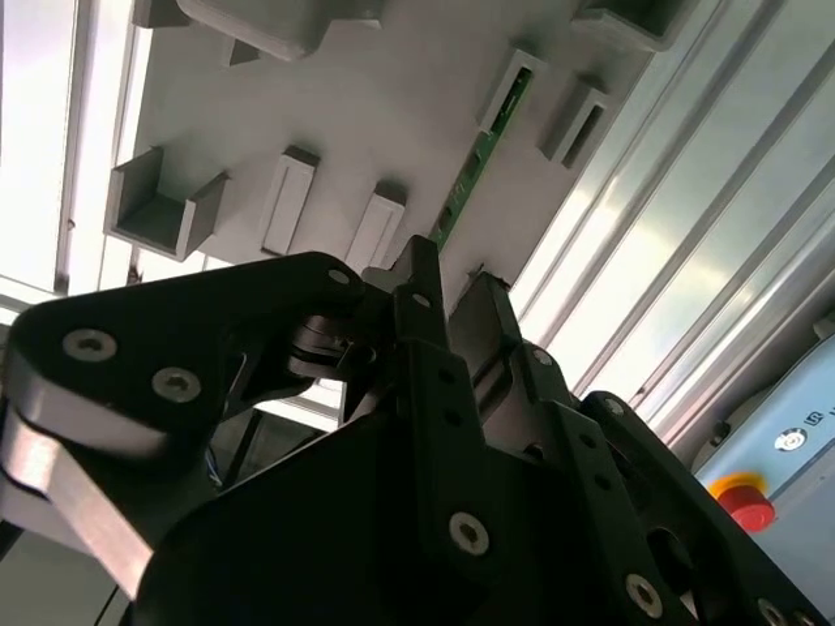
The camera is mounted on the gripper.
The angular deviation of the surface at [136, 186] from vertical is 3°.
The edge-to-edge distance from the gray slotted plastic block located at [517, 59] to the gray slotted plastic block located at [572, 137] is 2.1 centimeters.
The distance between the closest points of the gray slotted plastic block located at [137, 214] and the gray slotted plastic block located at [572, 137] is 15.1 centimeters.
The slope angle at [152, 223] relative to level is 84°.
